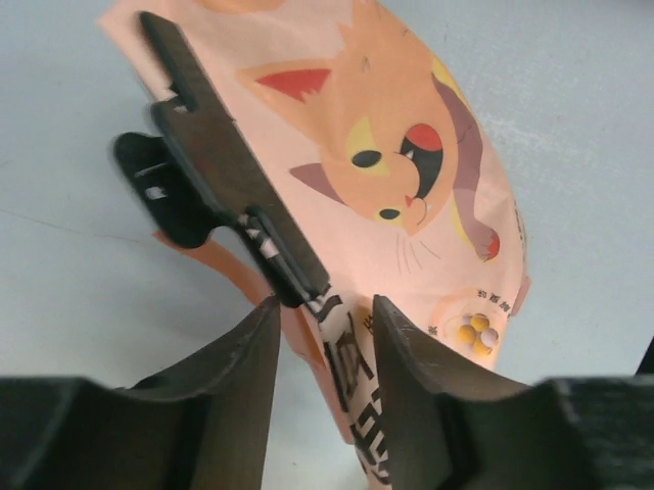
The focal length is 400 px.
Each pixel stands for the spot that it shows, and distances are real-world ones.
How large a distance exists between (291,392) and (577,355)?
0.216 meters

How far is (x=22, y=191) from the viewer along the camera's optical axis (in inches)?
10.97

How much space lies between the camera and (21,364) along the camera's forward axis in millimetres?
290

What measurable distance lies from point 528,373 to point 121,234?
316 millimetres

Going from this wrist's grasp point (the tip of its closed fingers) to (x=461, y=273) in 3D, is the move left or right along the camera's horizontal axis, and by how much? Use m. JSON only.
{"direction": "right", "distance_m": 0.057}

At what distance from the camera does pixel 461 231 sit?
173 millimetres

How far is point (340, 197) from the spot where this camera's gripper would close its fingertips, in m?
0.039

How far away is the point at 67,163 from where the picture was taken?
0.277m

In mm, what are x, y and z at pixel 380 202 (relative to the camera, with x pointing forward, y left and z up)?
(166, -21, 19)

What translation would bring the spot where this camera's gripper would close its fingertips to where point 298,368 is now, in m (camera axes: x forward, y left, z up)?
(0.145, 0.022, -0.071)

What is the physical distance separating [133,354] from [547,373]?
1.015ft

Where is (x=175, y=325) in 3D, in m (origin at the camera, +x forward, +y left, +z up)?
(0.291, 0.114, -0.056)

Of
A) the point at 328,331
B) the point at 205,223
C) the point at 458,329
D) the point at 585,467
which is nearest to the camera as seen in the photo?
the point at 585,467

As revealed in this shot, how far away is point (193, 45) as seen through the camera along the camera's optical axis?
0.133m

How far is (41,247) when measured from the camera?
283 mm

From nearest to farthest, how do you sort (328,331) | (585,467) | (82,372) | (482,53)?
(585,467), (328,331), (482,53), (82,372)

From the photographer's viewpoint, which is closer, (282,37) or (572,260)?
(282,37)

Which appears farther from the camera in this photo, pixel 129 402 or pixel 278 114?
pixel 278 114

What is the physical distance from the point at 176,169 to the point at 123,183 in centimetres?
19.6

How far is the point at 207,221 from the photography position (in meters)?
0.117

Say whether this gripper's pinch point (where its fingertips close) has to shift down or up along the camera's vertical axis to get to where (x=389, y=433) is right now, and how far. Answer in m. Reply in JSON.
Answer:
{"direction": "down", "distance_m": 0.030}

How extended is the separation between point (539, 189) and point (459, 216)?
14.4 centimetres

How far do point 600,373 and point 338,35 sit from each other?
1.000 ft

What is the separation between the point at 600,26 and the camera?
26.8cm

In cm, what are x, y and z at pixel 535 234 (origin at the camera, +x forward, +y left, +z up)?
(28.5, -14.8, 1.0)

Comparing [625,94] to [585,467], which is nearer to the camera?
[585,467]

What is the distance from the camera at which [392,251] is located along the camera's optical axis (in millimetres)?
163
